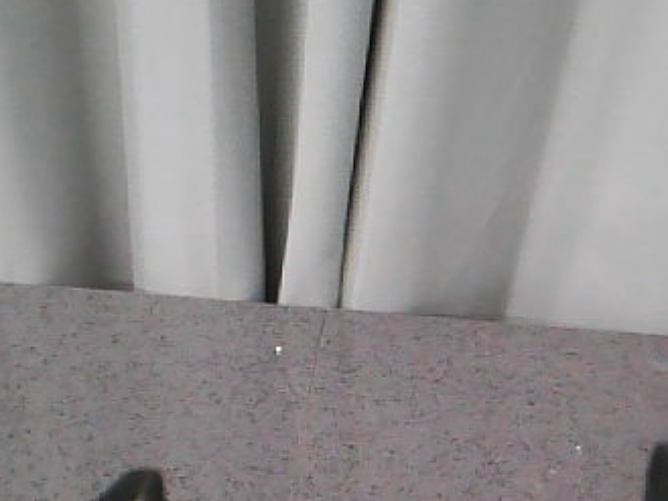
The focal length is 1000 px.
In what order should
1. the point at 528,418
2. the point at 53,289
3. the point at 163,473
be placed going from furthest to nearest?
the point at 53,289 → the point at 528,418 → the point at 163,473

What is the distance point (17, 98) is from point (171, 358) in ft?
0.60

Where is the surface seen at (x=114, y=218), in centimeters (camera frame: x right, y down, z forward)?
(-15.0, -2.2, 70.0)

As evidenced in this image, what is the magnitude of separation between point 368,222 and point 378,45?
0.383ft

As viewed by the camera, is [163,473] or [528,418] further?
[528,418]

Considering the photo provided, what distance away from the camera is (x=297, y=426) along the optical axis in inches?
23.22

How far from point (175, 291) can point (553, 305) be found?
0.27 metres

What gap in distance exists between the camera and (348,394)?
61.3 cm

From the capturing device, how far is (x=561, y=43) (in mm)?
600

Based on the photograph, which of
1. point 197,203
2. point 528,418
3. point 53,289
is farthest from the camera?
point 53,289

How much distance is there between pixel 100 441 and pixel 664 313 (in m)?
0.38

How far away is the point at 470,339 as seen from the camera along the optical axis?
658 millimetres

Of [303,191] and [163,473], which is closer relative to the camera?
[163,473]

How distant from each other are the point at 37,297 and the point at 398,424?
10.43 inches

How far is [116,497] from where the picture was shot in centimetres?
10.5

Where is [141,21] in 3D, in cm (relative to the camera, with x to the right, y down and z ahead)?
(-11.1, -13.2, 58.8)

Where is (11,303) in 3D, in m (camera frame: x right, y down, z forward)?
(-0.213, 0.035, 0.680)

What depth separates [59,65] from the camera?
0.63 m

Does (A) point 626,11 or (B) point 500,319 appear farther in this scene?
(B) point 500,319

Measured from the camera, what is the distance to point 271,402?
0.60 metres

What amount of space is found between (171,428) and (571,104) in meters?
0.32

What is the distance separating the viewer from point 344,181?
0.63 m

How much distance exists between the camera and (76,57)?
633 mm
